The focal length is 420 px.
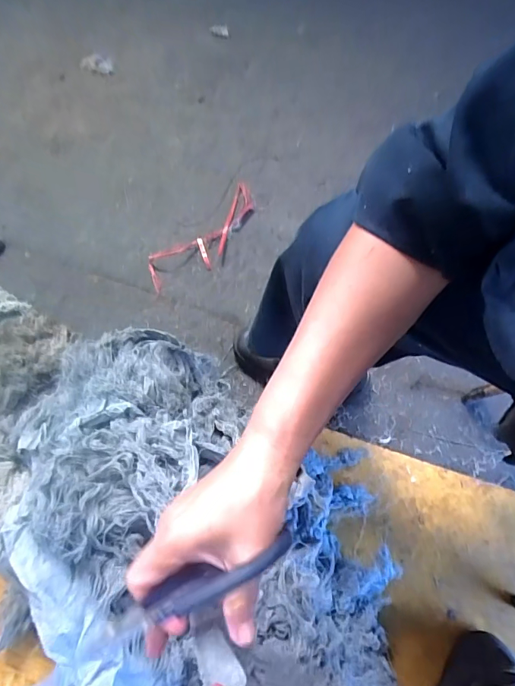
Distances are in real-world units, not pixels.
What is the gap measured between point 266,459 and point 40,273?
91.2 centimetres

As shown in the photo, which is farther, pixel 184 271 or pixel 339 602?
pixel 184 271

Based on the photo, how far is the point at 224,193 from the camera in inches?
40.32

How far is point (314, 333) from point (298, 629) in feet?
1.39

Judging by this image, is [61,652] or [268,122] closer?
[61,652]

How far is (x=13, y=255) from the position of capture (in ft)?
3.33

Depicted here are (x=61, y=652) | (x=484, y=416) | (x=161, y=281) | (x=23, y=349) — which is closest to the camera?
(x=61, y=652)

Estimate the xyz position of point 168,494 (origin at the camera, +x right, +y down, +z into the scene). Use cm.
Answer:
(-9.8, 16.6, 46.6)

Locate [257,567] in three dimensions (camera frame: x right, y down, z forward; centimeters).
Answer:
(0.0, 13.0, 24.5)

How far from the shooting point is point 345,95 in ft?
4.04

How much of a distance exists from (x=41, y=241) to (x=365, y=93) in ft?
3.30

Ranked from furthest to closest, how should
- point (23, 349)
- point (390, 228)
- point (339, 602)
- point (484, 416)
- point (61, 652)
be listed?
point (23, 349)
point (484, 416)
point (339, 602)
point (61, 652)
point (390, 228)

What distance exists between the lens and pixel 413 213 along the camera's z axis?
0.900ft

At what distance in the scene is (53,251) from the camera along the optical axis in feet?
3.30

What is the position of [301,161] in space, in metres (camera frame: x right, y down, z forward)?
(0.107, -0.447, 1.045)

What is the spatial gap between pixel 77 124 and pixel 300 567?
1.26m

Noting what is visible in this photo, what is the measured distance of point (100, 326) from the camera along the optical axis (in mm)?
910

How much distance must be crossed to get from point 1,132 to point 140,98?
0.41m

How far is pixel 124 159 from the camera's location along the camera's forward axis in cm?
104.3

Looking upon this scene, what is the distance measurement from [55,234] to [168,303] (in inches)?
14.20

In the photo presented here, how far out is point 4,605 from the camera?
66.6cm

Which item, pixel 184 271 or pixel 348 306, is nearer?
pixel 348 306

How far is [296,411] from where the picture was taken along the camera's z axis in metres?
0.28
